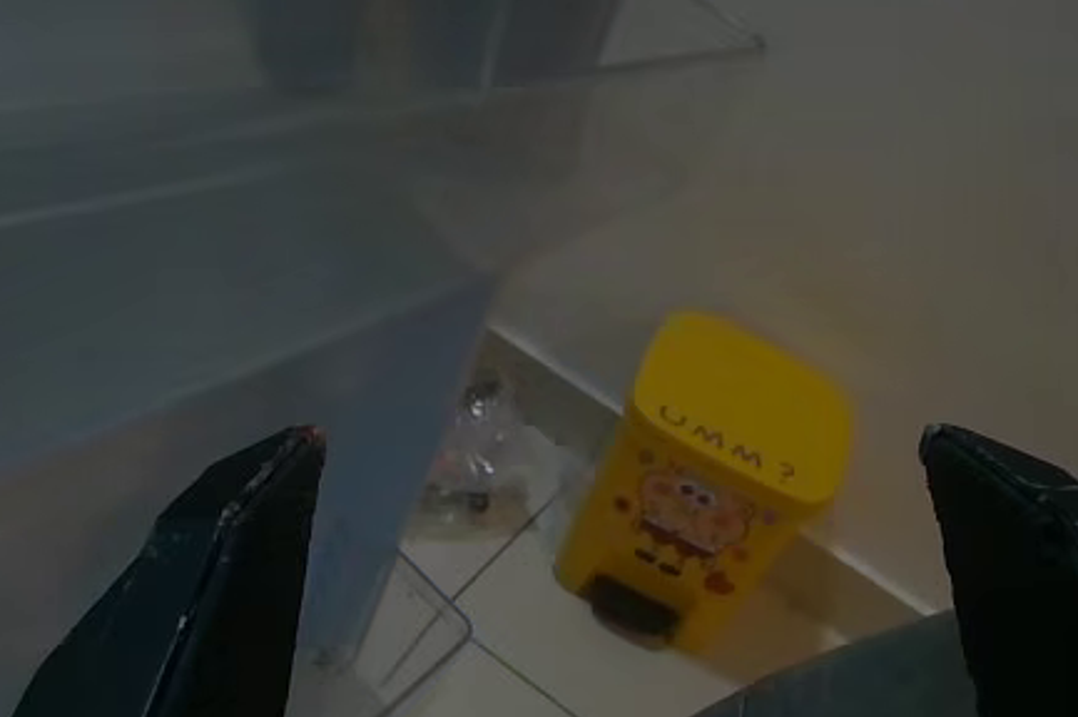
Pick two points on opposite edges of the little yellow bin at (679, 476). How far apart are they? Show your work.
Real size ≈ 20.1 cm
Edges: (612, 447), (801, 530)
Size in the image = √((801 − 612)² + (530 − 447)²) = 206 px
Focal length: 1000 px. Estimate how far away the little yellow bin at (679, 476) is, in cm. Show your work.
Distance from the camera = focal length × real size / size in the image = 1000 × 20.1 / 206 = 97.6 cm
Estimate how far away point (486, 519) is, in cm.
113.9
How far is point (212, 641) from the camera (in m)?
0.078
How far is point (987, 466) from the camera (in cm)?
9.9
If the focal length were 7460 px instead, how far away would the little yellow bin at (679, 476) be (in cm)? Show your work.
Distance from the camera = focal length × real size / size in the image = 7460 × 20.1 / 206 = 727.9 cm
